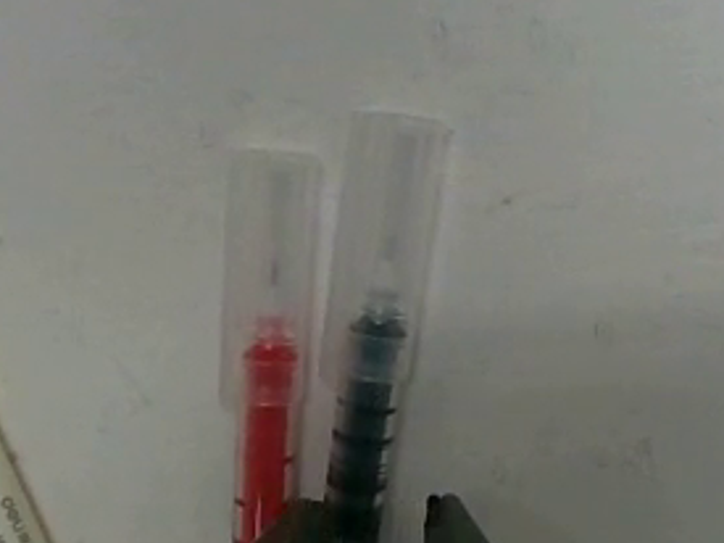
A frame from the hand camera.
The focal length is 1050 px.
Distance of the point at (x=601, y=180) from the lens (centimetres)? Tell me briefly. The camera is 14.7cm from the point at (x=601, y=180).
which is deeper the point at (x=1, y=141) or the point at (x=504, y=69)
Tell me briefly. Farther: the point at (x=1, y=141)
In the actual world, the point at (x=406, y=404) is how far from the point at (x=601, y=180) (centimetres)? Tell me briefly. It's about 4.5cm.
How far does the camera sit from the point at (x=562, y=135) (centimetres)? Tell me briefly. Somewhere near 14.8cm.
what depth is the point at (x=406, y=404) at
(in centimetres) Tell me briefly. 16.2cm, roughly.
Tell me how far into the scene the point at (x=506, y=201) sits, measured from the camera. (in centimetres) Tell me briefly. The camera is 15.2cm from the point at (x=506, y=201).
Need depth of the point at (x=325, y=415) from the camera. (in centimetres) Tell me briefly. I'd estimate 16.8cm.
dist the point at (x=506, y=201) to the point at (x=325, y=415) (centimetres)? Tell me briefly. I get 4.5cm.
